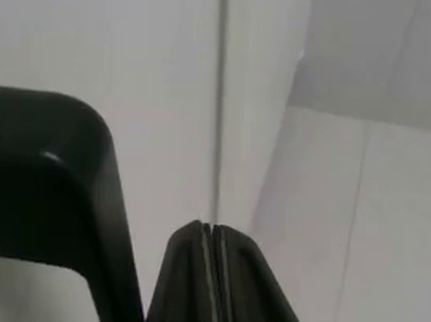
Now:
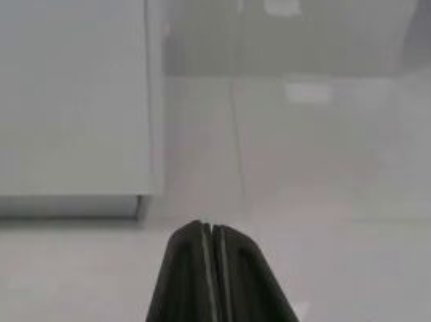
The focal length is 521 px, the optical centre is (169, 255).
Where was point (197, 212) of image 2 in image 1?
out of view
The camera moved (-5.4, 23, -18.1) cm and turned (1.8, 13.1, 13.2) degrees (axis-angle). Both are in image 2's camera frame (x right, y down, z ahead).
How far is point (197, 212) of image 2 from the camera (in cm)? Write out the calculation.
In image 1: out of view, so can't triangulate
Depth ≈ 100.5 cm
